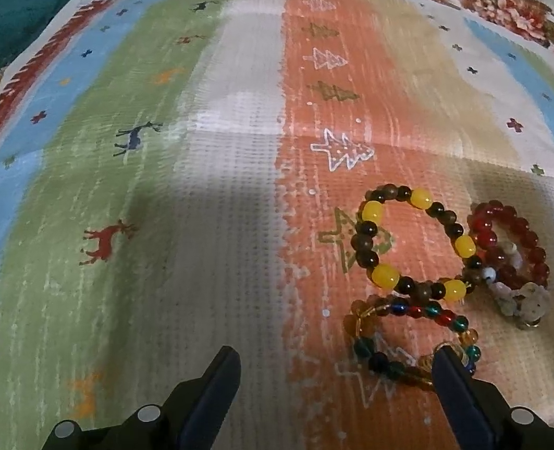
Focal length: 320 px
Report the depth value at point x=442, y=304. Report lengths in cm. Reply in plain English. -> The range from the camera to point x=442, y=304 is 15.4 centimeters.
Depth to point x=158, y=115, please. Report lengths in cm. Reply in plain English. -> The distance between the lens and point x=158, y=115 is 22.1 centimeters.
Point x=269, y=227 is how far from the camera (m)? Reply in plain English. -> The camera is separated from point x=269, y=227 by 0.173 meters.
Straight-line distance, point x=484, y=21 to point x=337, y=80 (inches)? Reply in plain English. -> Taking depth into account, point x=484, y=21 and point x=337, y=80 are 20.4 inches apart.
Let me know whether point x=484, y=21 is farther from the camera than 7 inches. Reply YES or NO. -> YES
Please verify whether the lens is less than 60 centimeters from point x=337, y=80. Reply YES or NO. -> YES
